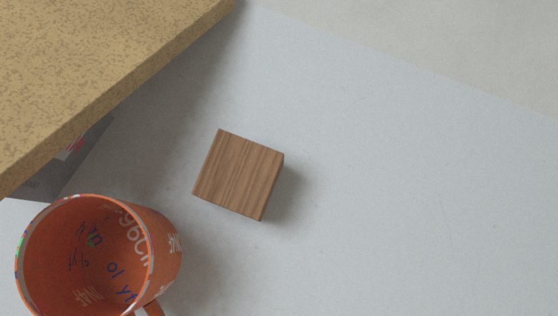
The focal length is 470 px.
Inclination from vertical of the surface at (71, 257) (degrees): 1
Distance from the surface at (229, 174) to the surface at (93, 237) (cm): 12
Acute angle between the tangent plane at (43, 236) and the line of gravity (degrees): 1
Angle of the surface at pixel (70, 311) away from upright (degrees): 1
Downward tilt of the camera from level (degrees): 81
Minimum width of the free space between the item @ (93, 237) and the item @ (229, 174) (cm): 3
